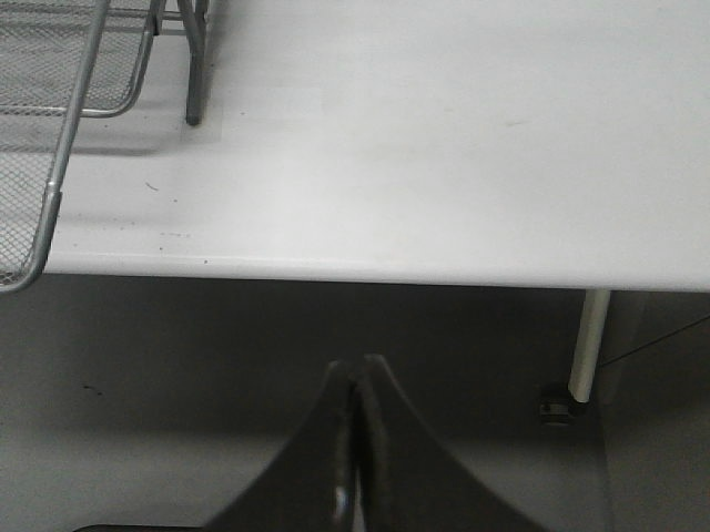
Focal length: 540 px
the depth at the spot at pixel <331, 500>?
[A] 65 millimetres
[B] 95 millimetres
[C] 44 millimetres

[A] 65 millimetres

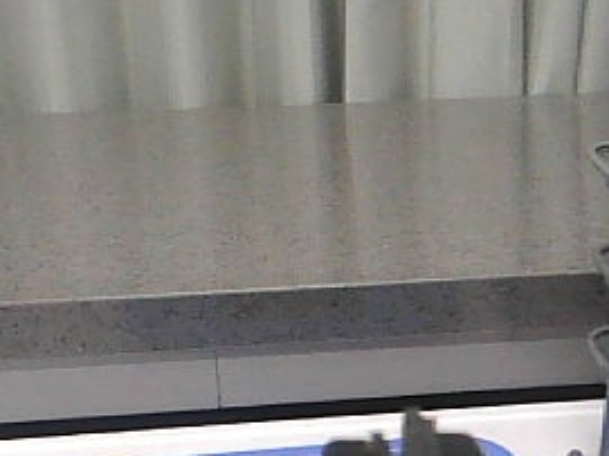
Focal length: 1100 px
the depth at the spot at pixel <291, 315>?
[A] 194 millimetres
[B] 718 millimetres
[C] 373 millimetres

[B] 718 millimetres

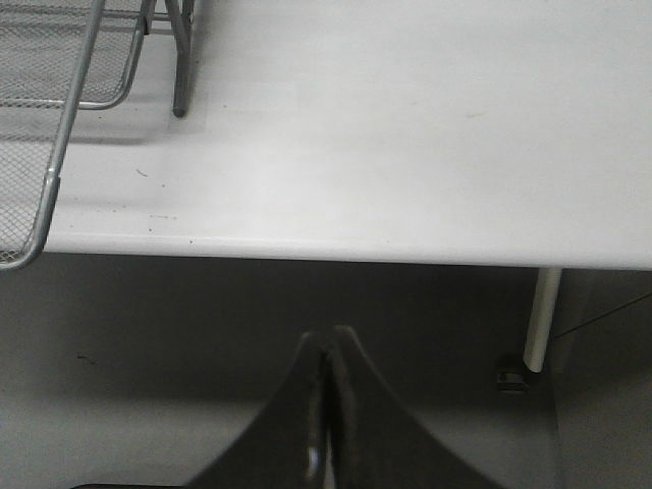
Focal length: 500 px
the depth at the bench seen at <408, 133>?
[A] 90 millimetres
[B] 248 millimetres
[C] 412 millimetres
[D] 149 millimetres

[C] 412 millimetres

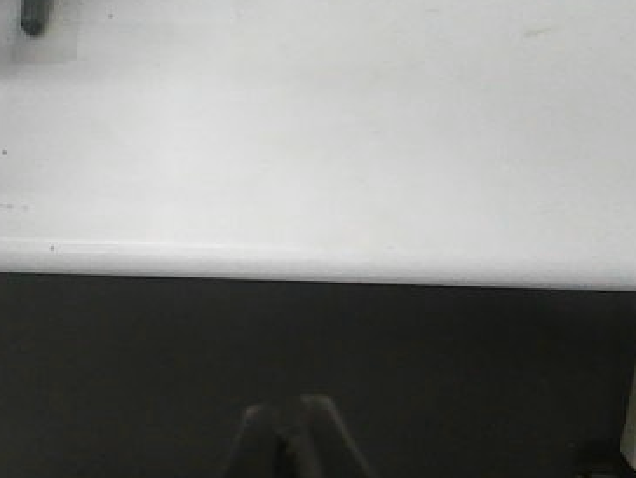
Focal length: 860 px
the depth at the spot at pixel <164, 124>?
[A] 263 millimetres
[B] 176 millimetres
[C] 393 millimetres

[C] 393 millimetres

